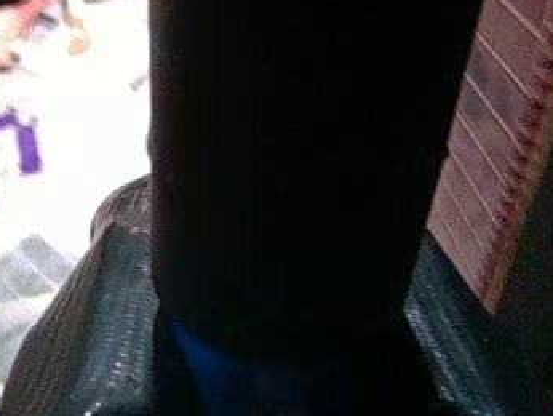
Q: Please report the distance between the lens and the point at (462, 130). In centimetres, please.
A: 66.3 centimetres
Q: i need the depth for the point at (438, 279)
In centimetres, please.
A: 7.1 centimetres
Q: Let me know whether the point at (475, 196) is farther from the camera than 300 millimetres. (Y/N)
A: Y
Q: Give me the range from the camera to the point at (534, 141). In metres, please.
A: 0.558 metres
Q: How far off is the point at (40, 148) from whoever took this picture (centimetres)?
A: 125.6 centimetres
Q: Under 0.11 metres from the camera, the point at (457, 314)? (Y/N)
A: Y
